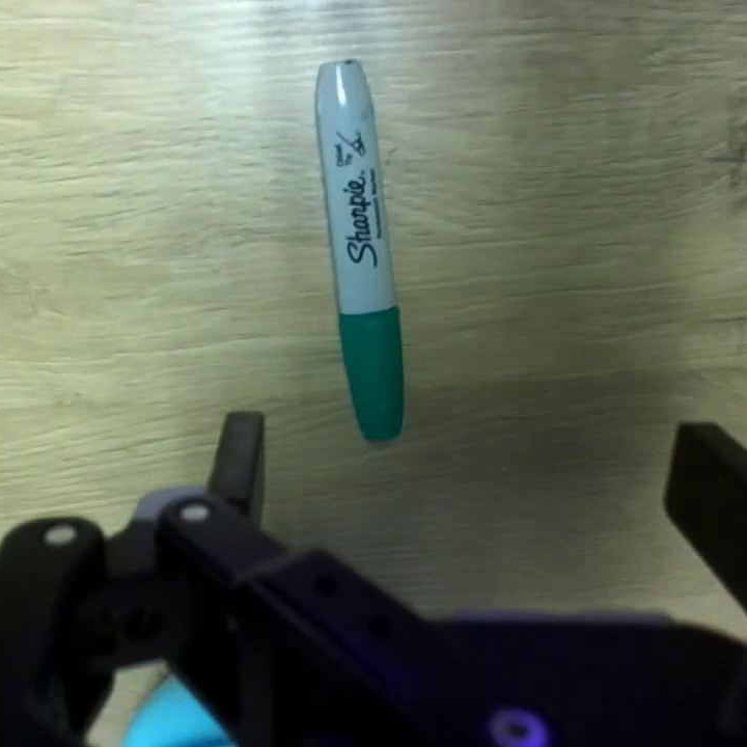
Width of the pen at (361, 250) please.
0.021 metres
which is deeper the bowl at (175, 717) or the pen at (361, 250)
the bowl
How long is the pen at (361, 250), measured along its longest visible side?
0.142 metres
